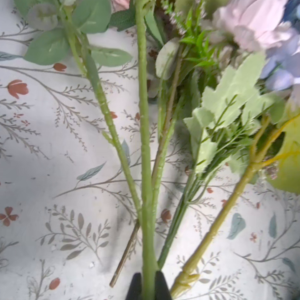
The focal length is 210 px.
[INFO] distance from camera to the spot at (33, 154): 17 centimeters
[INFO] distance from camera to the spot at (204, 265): 20 centimeters
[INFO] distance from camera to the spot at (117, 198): 18 centimeters
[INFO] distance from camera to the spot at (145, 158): 12 centimeters
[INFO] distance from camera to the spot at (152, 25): 21 centimeters
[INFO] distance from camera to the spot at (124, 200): 19 centimeters
